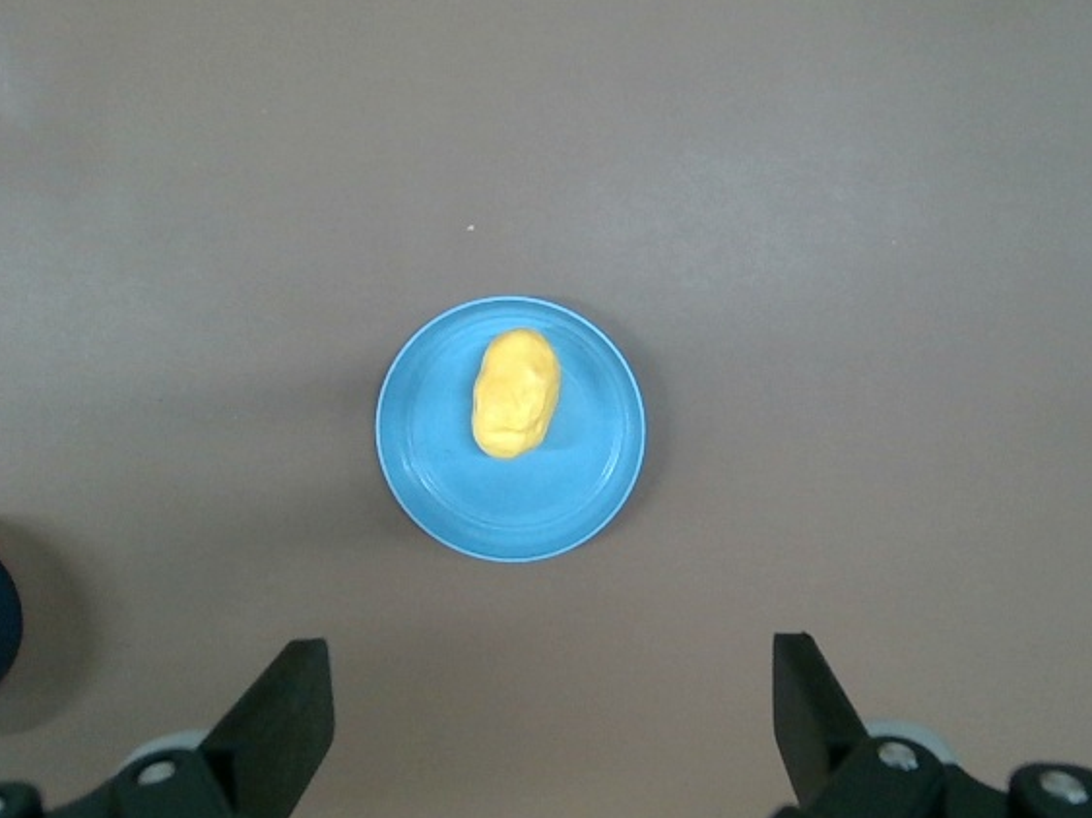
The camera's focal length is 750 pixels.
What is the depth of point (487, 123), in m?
0.550
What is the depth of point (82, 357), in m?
0.568
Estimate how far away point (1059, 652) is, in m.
0.591
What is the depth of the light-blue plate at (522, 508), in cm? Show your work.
Real size ≈ 19.7 cm
Opposite edges: (377, 429), (644, 429)
Size in pixels = 644 − 377 = 267 px
Distance = focal length × real size ÷ size in pixels = 750 × 19.7 ÷ 267 = 55.3 cm
